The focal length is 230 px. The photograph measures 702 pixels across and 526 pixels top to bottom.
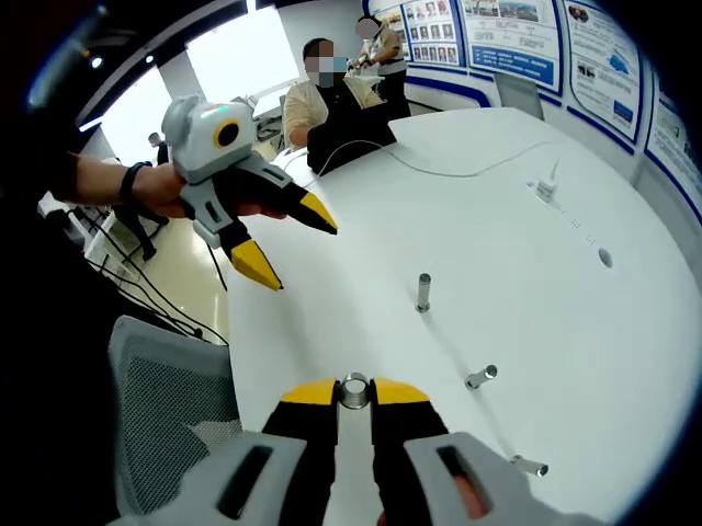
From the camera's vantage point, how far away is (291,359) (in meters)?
0.25

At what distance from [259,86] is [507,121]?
3.89m

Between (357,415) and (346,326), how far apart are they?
0.10 meters

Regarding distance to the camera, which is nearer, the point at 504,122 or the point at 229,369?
the point at 229,369

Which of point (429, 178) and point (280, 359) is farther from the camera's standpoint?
point (429, 178)

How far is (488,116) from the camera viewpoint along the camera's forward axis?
0.59 metres

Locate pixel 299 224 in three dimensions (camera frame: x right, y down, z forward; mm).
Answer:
(-97, -83, 391)

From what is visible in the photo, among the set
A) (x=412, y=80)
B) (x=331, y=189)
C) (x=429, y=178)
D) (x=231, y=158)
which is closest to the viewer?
(x=231, y=158)

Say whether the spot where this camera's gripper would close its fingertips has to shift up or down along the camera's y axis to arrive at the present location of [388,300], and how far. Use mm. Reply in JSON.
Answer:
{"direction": "up", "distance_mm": 27}

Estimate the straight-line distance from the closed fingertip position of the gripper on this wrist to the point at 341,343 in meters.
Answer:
0.13

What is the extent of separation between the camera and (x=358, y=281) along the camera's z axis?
0.29 meters

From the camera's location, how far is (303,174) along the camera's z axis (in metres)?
0.50

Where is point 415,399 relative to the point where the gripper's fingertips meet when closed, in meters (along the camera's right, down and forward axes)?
(0.020, -0.011, -0.046)

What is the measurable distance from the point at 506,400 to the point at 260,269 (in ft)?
0.86

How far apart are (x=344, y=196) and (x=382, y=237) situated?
0.13 metres

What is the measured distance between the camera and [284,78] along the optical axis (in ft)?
9.05

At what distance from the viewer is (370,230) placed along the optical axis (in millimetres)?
345

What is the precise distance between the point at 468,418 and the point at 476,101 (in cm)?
294.6

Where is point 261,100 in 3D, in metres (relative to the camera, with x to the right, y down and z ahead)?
(-1.322, -2.411, 2.389)

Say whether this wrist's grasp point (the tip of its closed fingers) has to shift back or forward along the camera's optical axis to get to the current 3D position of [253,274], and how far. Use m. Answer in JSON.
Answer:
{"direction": "forward", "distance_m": 0.039}

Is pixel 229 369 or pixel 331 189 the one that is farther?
pixel 331 189

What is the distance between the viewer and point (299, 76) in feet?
9.24

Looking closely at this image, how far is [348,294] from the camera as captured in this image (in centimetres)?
28.7

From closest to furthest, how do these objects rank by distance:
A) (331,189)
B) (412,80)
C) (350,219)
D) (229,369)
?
(229,369), (350,219), (331,189), (412,80)

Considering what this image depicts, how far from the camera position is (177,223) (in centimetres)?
229.6

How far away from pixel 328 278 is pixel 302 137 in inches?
29.57

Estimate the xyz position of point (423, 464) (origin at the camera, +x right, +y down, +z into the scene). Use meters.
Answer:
(0.019, 0.053, 0.044)
